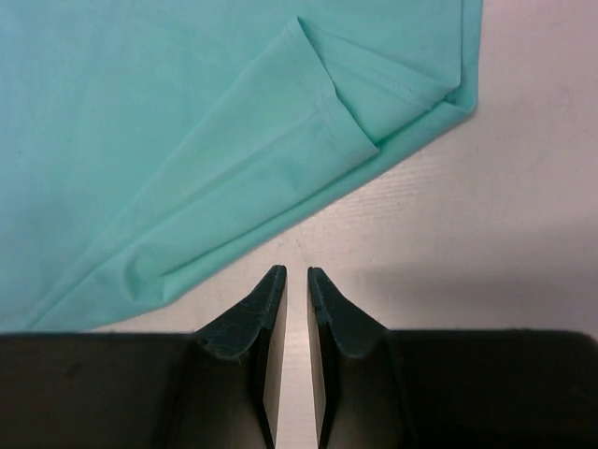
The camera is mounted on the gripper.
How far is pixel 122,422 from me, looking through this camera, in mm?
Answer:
29mm
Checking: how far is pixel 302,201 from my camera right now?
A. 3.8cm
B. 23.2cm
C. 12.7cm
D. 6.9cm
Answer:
B
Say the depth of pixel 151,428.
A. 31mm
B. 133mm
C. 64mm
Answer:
A
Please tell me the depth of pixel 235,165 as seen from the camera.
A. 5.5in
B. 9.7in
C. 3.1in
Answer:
B
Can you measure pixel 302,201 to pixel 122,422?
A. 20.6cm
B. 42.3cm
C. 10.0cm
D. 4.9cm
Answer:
A
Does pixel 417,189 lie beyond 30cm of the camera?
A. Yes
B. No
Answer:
B
